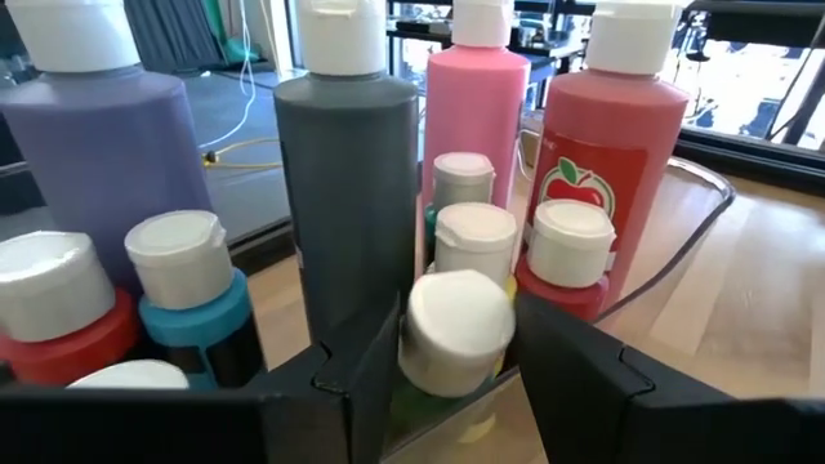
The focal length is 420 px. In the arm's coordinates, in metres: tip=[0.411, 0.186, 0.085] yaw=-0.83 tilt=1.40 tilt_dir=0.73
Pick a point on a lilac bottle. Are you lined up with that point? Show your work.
Lilac bottle: pixel (110, 143)
Where the gripper would land, going straight down: (454, 308)
Error right in the image ≈ -0.104 m
Error up in the image ≈ 0.034 m
Image right, in the arm's axes = (cos(yaw), sin(yaw)) = (cos(-0.83), sin(-0.83)) = (0.675, -0.738)
Image up, in the arm's axes = (-sin(yaw), cos(yaw)) = (0.738, 0.675)
Move = error right * image right + error up * image up = -0.104 * (0.675, -0.738) + 0.034 * (0.738, 0.675) = (-0.045, 0.100) m
New position = tip + move = (0.411, 0.186) + (-0.045, 0.100) = (0.366, 0.286) m
Length of the move = sqrt((-0.045)^2 + 0.100^2) = 0.110 m
Lined up (within 0.02 m)? 0.110 >= 0.02, so no
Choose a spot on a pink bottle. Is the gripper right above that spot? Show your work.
Pink bottle: pixel (476, 103)
Where the gripper would land, going straight down: (454, 308)
Error right in the image ≈ 0.014 m
Error up in the image ≈ 0.105 m
Image right, in the arm's axes = (cos(yaw), sin(yaw)) = (cos(-0.83), sin(-0.83)) = (0.675, -0.738)
Image up, in the arm's axes = (-sin(yaw), cos(yaw)) = (0.738, 0.675)
Move = error right * image right + error up * image up = 0.014 * (0.675, -0.738) + 0.105 * (0.738, 0.675) = (0.087, 0.061) m
New position = tip + move = (0.411, 0.186) + (0.087, 0.061) = (0.498, 0.247) m
Length of the move = sqrt(0.087^2 + 0.061^2) = 0.106 m
Lined up (within 0.02 m)? 0.106 >= 0.02, so no
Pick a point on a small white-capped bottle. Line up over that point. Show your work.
Small white-capped bottle: pixel (454, 328)
Where the gripper would land, going straight down: (454, 308)
Error right in the image ≈ -0.002 m
Error up in the image ≈ -0.014 m
Image right, in the arm's axes = (cos(yaw), sin(yaw)) = (cos(-0.83), sin(-0.83)) = (0.675, -0.738)
Image up, in the arm's axes = (-sin(yaw), cos(yaw)) = (0.738, 0.675)
Move = error right * image right + error up * image up = -0.002 * (0.675, -0.738) + (-0.014) * (0.738, 0.675) = (-0.012, -0.008) m
New position = tip + move = (0.411, 0.186) + (-0.012, -0.008) = (0.399, 0.178) m
Length of the move = sqrt((-0.012)^2 + (-0.008)^2) = 0.014 m
Lined up already (within 0.02 m)? 0.014 < 0.02, so yes
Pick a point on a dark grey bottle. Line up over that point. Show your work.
Dark grey bottle: pixel (349, 169)
Where the gripper would land, going straight down: (454, 308)
Error right in the image ≈ -0.033 m
Error up in the image ≈ 0.041 m
Image right, in the arm's axes = (cos(yaw), sin(yaw)) = (cos(-0.83), sin(-0.83)) = (0.675, -0.738)
Image up, in the arm's axes = (-sin(yaw), cos(yaw)) = (0.738, 0.675)
Move = error right * image right + error up * image up = -0.033 * (0.675, -0.738) + 0.041 * (0.738, 0.675) = (0.008, 0.052) m
New position = tip + move = (0.411, 0.186) + (0.008, 0.052) = (0.419, 0.238) m
Length of the move = sqrt(0.008^2 + 0.052^2) = 0.053 m
Lined up already (within 0.02 m)? 0.053 >= 0.02, so no
